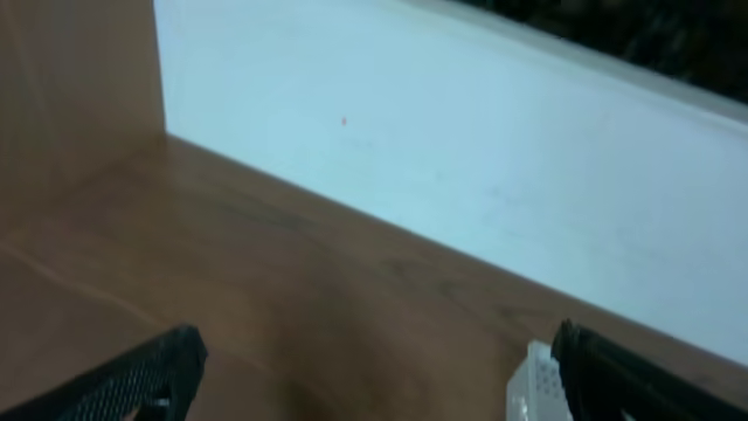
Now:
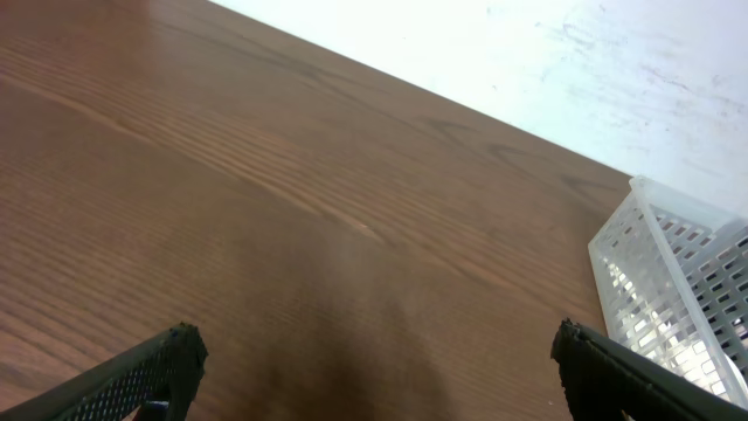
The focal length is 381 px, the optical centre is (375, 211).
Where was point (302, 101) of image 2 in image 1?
[287, 260]
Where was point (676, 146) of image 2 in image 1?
[599, 277]
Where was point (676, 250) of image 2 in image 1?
hidden
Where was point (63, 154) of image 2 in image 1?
[113, 349]
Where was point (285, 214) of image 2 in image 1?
[267, 386]
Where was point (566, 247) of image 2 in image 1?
[488, 388]
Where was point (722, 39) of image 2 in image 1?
[618, 207]
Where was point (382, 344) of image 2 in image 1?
out of view
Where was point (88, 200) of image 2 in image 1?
hidden
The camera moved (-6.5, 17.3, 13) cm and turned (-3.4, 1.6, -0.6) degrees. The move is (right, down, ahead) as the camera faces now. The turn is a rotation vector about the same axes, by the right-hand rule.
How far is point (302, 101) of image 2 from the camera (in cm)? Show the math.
Match in image 1: (287, 260)
Lens distortion: small
Corrected for the turn = (287, 260) rotated by (3.4, -1.6, 0.6) degrees = (276, 236)
Disparity in y = 236 - 101 = 135 px
Pixels from centre = 236 - 211 = 25 px
Depth = (focal length * move down - pixels from centre * move ahead) / disparity = (381 * 17.3 - 25 * 13) / 135 = (6591.3 - 325) / 135 = 6266.3 / 135 = 46.4 cm
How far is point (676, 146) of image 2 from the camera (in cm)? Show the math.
Match in image 1: (599, 277)
Lens distortion: small
Corrected for the turn = (599, 277) rotated by (3.4, -1.6, 0.6) degrees = (583, 255)
Disparity in y = 255 - 146 = 109 px
Pixels from centre = 255 - 211 = 44 px
Depth = (focal length * move down - pixels from centre * move ahead) / disparity = (381 * 17.3 - 44 * 13) / 109 = (6591.3 - 572) / 109 = 6019.3 / 109 = 55.2 cm
